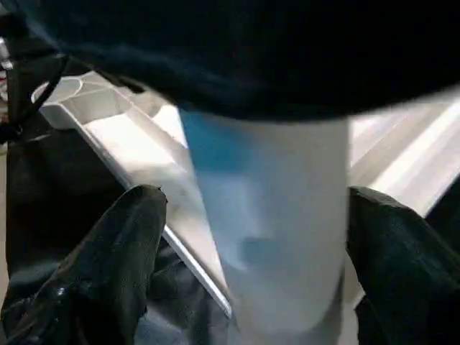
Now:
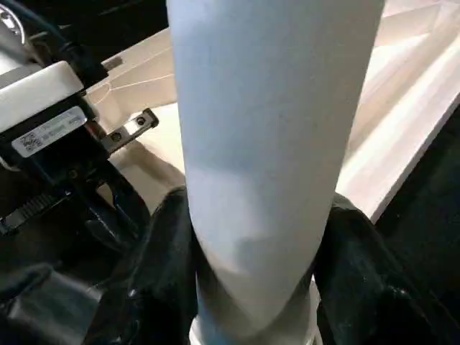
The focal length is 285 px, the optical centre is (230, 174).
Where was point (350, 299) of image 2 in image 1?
on the gripper
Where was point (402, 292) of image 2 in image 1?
on the gripper
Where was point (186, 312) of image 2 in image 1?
on the gripper
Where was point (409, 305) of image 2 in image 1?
on the gripper
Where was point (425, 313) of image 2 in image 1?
on the gripper
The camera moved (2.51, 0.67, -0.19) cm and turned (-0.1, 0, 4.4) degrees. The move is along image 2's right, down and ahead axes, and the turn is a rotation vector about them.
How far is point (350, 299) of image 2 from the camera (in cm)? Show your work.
Same point in image 1: it moves with the camera, so can't triangulate
Depth ≈ 6.7 cm
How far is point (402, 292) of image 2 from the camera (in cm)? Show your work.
Same point in image 1: it moves with the camera, so can't triangulate
Depth ≈ 5.5 cm
